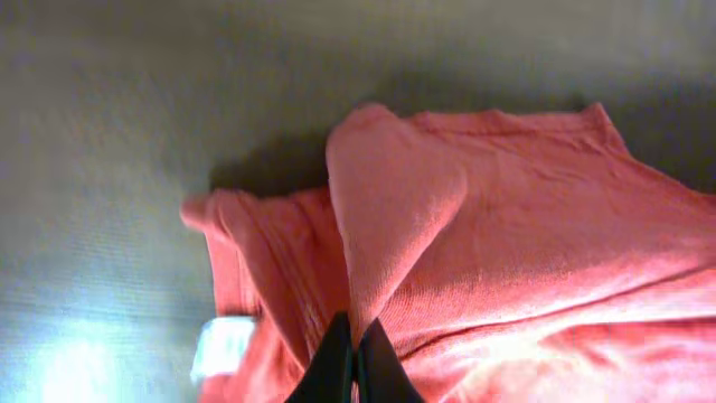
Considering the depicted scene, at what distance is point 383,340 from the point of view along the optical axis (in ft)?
0.248

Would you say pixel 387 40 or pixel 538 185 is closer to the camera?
pixel 387 40

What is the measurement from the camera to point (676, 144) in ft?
0.777

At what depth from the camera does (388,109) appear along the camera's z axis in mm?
198

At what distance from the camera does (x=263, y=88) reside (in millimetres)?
186

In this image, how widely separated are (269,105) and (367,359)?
152mm

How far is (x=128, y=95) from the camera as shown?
17.6cm

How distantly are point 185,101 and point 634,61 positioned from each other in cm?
25.9

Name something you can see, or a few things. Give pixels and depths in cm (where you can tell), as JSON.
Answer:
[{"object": "orange-red T-shirt", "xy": [503, 223]}, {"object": "white label", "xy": [225, 343], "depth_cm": 21.3}]

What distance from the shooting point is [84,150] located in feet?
0.585

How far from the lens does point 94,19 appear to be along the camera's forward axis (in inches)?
6.57

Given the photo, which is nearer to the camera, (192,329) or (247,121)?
(247,121)

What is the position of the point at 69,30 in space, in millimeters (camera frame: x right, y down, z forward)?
(-134, -79, 166)

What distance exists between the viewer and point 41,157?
0.577ft

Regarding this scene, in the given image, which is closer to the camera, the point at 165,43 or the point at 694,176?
the point at 165,43

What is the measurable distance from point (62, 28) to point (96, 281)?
0.126m

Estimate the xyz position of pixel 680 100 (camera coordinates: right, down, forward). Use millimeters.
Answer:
(205, -65, 229)

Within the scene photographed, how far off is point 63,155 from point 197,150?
2.50 inches
